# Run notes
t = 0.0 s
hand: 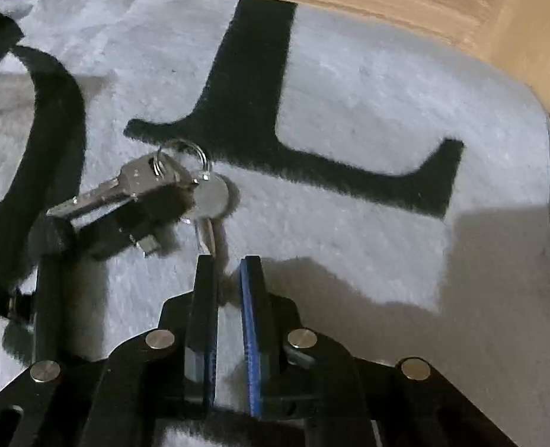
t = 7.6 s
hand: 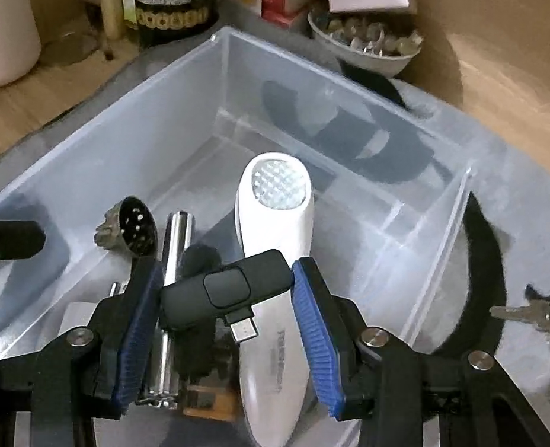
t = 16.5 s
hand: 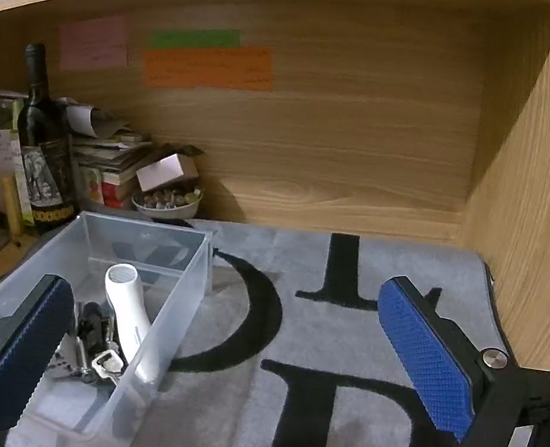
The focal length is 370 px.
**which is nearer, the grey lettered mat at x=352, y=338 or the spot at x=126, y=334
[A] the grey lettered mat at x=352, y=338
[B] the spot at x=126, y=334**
B

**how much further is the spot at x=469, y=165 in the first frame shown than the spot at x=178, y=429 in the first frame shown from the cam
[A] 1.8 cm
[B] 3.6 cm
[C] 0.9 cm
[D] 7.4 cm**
D

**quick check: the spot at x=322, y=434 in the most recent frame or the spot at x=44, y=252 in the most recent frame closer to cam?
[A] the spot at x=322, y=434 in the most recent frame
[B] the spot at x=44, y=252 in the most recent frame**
A

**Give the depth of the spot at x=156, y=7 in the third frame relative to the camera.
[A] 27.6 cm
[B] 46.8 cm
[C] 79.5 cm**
B

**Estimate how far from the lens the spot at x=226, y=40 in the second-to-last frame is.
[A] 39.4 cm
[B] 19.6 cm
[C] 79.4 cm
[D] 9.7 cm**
B

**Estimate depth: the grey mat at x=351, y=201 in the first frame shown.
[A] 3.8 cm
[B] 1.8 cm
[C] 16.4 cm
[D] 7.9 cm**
C

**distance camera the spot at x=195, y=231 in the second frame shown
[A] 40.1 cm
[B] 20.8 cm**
B

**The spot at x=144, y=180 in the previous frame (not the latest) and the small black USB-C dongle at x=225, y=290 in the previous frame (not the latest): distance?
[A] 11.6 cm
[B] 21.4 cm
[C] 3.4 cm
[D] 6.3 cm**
A

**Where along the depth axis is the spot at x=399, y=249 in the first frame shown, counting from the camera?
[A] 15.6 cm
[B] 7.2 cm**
A

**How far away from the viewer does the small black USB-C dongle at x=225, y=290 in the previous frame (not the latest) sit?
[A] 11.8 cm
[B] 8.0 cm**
A

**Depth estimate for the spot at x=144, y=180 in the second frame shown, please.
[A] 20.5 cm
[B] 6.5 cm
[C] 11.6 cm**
A

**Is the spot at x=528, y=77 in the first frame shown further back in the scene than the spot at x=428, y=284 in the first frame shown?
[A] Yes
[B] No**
A

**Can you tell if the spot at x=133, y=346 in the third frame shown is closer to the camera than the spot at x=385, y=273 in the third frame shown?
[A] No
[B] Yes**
B

